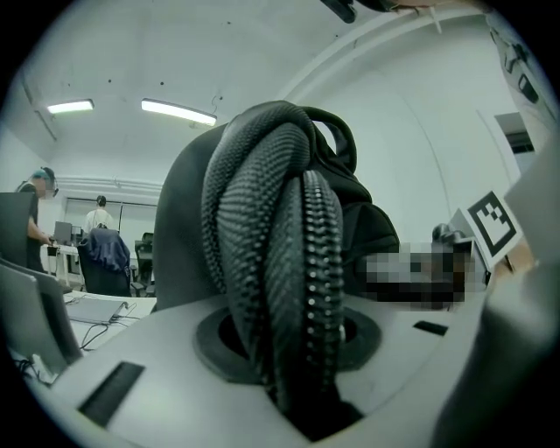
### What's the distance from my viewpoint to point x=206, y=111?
~169.6 centimeters.

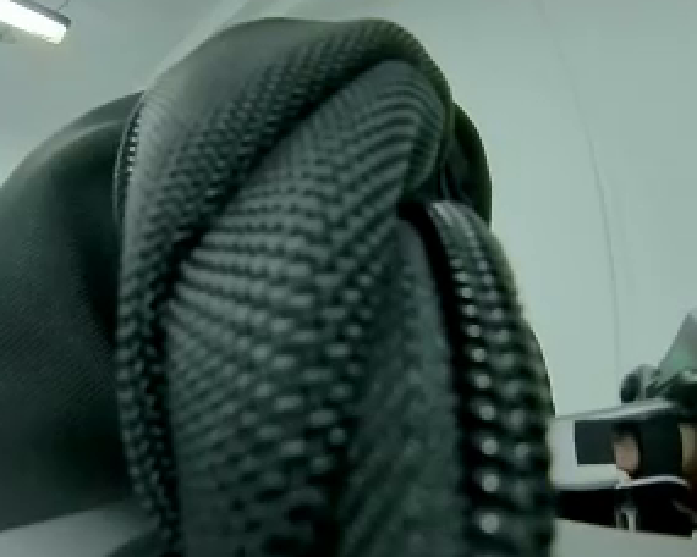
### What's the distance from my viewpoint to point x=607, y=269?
~89.9 centimeters.

